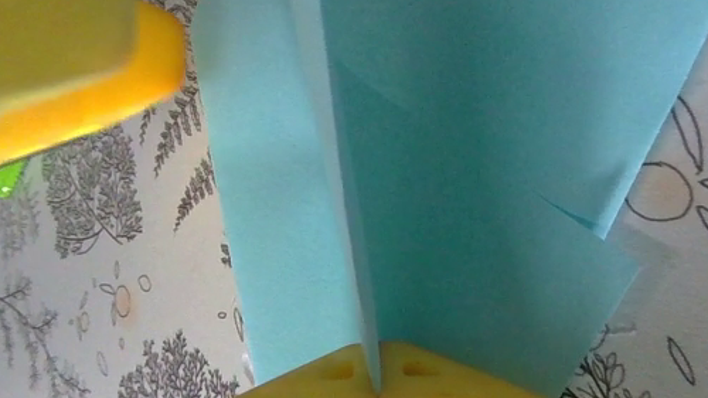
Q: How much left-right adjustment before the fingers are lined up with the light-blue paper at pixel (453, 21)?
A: 1.2 cm right
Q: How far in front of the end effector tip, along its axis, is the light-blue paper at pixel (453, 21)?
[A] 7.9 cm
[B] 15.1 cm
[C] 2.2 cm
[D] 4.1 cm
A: C
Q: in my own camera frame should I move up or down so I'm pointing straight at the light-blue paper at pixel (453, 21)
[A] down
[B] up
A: B
